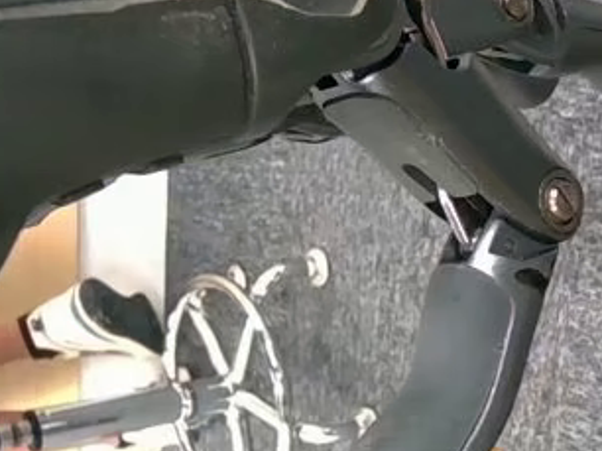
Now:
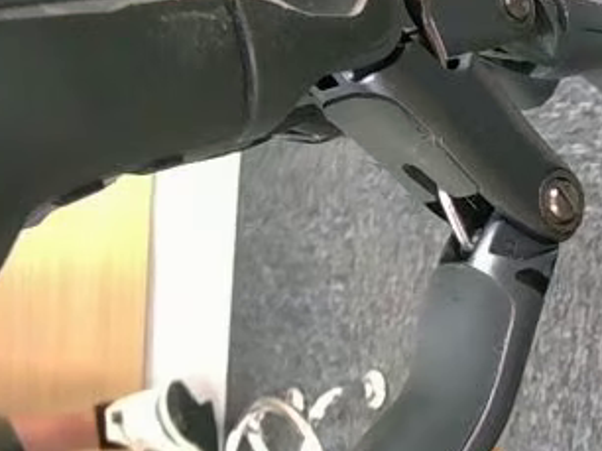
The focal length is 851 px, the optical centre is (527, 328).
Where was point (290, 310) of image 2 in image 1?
[229, 186]
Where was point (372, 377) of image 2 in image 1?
[314, 255]
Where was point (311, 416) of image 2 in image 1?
[254, 293]
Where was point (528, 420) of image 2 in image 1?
hidden
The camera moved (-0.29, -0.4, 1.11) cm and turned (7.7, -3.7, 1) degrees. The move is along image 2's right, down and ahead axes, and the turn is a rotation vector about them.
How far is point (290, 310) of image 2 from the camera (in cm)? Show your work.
Same point in image 1: (229, 186)
Lens distortion: small
Without the rotation = (229, 186) rotated by (-7.7, 3.7, -1) degrees = (291, 308)
Parallax in y = 308 - 310 = -2 px, too small to triangulate
Estimated depth ≈ 119.7 cm
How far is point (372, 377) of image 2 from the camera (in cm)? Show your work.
Same point in image 1: (314, 255)
Lens distortion: small
Without the rotation = (314, 255) rotated by (-7.7, 3.7, -1) degrees = (372, 373)
Parallax in y = 373 - 377 = -4 px, too small to triangulate
Estimated depth ≈ 105.6 cm
